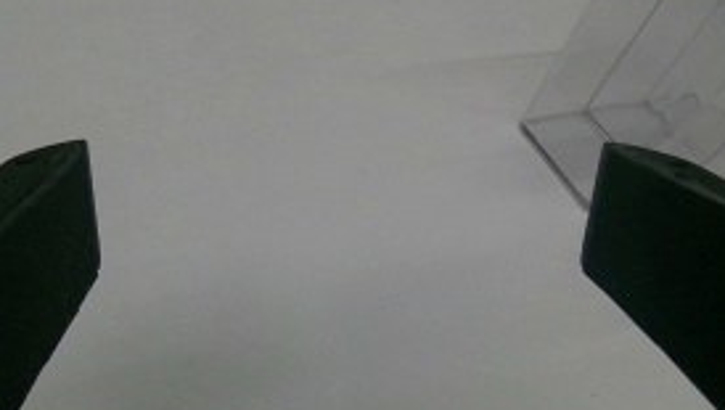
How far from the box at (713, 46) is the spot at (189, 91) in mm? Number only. 199
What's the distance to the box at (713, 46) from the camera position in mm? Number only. 201
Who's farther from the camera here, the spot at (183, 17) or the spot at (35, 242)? spot at (183, 17)
